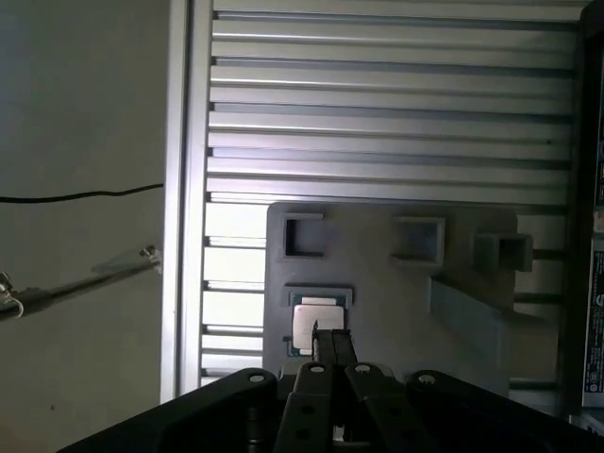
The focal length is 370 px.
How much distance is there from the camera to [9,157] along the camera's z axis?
3.831ft

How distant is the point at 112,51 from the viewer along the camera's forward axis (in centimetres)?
114.9

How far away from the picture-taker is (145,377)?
3.884 feet

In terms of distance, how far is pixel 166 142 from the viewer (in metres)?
0.33

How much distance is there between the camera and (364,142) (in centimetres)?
32.7

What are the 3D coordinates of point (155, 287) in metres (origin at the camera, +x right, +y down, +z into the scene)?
(-0.464, 0.178, 1.169)

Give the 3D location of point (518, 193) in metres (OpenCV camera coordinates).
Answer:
(0.190, -0.032, 0.325)

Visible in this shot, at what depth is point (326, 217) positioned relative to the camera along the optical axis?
12.72 inches

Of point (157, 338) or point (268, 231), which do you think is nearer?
point (268, 231)

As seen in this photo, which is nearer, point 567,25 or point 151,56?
point 567,25

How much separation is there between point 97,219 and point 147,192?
0.18 m

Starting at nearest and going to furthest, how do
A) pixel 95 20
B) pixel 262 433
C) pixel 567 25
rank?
pixel 262 433 < pixel 567 25 < pixel 95 20

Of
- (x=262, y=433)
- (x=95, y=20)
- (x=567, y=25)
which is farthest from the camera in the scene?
(x=95, y=20)

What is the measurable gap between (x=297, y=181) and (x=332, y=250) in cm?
6.8

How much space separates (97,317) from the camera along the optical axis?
1176mm

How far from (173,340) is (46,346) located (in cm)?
113.9

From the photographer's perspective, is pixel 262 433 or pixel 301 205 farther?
pixel 301 205

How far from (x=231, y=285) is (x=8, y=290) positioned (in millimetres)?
286

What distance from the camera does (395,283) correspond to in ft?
1.06

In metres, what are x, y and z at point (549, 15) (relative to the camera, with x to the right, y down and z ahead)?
(0.212, -0.185, 0.318)

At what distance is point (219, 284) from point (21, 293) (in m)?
0.28

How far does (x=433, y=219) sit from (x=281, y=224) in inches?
4.56

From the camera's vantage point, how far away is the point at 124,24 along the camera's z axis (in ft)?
3.76
